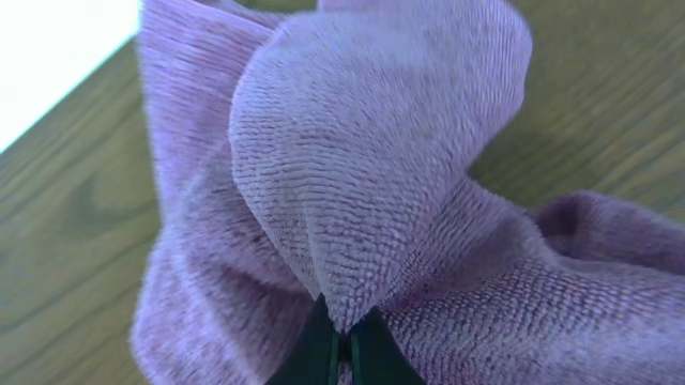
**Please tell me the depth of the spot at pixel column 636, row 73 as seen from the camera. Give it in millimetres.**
133 millimetres.

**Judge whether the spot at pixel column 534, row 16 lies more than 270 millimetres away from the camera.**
No.

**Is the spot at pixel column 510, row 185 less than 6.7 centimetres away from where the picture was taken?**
No.

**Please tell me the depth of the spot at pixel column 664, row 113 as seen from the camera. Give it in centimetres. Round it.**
13 centimetres.

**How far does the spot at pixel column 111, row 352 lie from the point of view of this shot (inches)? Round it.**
7 inches.

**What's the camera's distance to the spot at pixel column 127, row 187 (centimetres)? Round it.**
19 centimetres.

